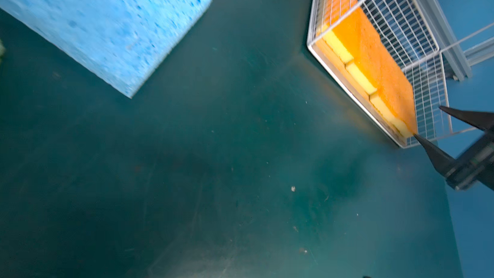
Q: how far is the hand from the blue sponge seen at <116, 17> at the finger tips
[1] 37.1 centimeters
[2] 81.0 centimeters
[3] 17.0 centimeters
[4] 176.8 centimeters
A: [3]
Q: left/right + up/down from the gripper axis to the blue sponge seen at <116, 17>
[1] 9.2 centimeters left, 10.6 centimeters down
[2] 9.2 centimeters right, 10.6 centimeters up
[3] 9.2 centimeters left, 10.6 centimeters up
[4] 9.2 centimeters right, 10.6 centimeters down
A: [3]
